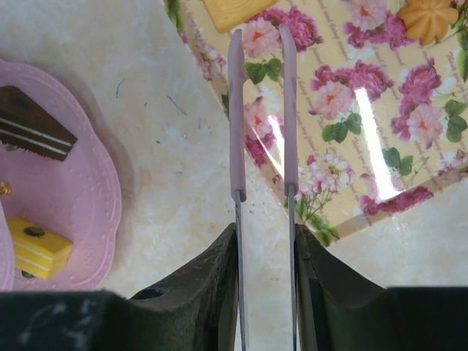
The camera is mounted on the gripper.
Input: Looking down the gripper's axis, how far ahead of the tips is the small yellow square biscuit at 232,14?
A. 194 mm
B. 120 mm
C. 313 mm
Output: A
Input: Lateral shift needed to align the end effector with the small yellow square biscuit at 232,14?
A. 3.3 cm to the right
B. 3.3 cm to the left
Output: B
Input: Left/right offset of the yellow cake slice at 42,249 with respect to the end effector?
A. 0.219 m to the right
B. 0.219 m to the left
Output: B
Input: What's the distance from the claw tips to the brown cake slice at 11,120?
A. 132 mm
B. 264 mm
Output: B
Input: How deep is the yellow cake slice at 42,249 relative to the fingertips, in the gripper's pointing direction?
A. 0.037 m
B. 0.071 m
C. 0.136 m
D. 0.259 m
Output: B
